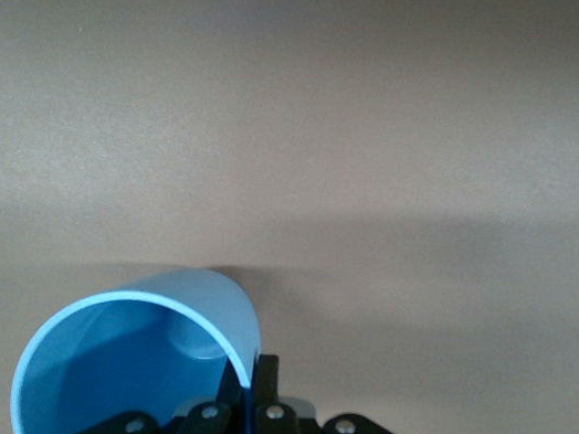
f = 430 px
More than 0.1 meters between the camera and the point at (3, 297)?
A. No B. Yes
B.

